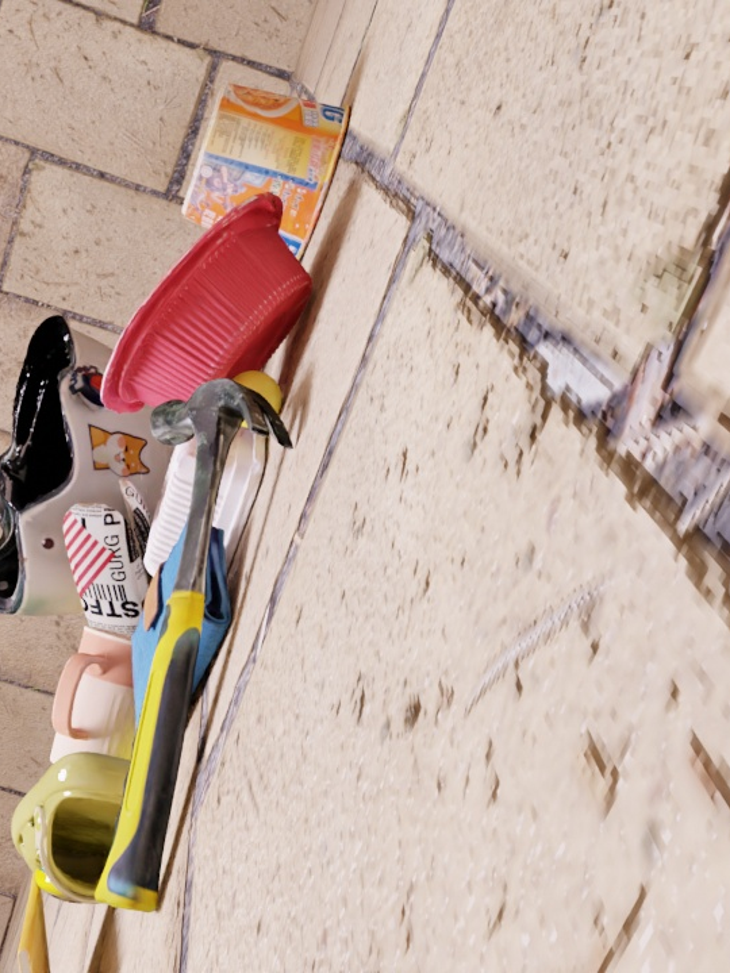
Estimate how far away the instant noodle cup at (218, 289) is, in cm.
88.9
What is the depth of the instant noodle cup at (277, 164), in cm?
109.2
